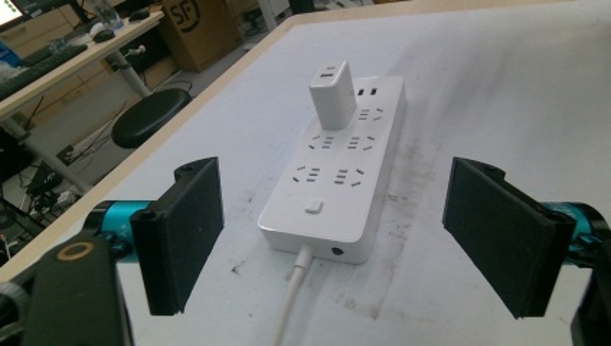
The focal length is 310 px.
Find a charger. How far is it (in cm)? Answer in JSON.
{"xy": [332, 92], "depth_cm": 27.9}
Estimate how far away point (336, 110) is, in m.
0.292
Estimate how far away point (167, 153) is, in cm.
42.6
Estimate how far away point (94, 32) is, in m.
1.357
